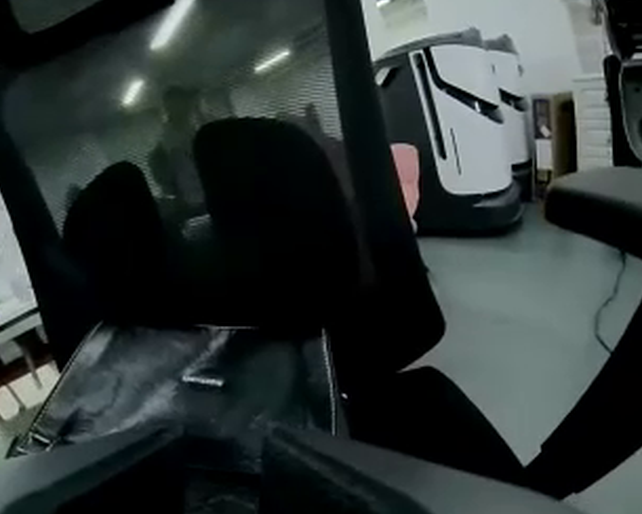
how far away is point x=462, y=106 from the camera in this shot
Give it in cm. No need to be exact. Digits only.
152

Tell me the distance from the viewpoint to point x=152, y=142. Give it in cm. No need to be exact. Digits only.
30

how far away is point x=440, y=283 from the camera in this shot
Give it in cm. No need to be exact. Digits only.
147

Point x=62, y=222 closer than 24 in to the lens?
yes

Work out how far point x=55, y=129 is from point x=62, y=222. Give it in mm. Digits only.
119

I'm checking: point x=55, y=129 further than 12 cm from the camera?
yes

